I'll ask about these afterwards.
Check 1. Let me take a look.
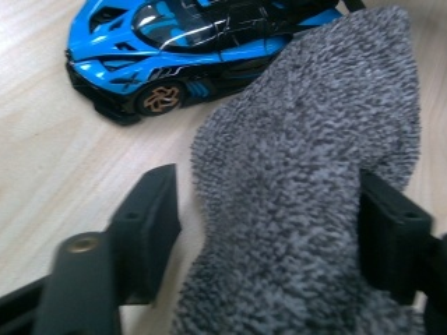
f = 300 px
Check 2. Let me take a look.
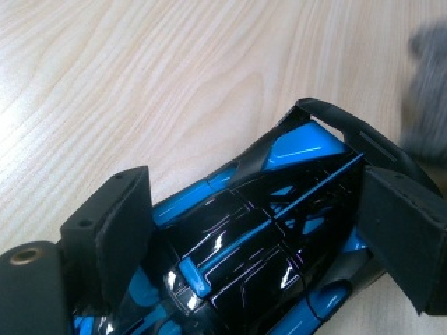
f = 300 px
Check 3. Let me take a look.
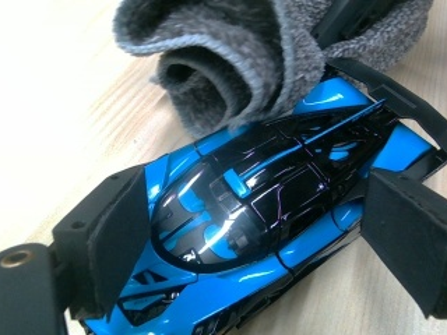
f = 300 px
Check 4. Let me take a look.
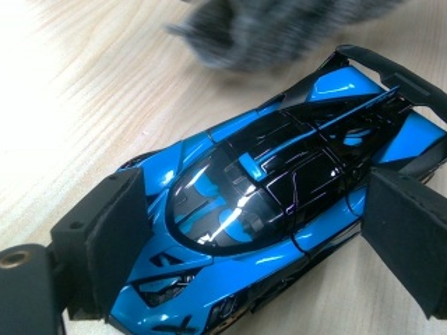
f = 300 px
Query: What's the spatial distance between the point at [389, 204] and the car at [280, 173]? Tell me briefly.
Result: Roughly 3.4 cm in a straight line.
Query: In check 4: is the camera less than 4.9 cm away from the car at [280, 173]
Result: No
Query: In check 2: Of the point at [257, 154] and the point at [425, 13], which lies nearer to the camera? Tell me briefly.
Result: That's the point at [257, 154].
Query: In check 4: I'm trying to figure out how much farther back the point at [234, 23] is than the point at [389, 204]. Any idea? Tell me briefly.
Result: My estimate is 7.6 cm.
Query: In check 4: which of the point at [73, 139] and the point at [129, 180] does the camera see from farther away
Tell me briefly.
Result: The point at [73, 139] is the farther one.
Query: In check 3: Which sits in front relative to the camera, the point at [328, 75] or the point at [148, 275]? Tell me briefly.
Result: The point at [148, 275], I think.
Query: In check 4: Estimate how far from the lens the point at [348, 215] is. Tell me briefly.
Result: It's 10.1 cm away.
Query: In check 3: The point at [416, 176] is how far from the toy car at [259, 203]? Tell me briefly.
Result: Roughly 5.7 cm.
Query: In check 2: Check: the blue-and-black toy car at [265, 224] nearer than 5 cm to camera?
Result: No
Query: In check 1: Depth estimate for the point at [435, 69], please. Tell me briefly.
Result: Close to 19.8 cm.
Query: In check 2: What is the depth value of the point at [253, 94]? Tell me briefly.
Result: The depth is 17.8 cm.
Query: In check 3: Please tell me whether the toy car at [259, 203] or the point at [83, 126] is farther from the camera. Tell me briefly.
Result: The point at [83, 126].
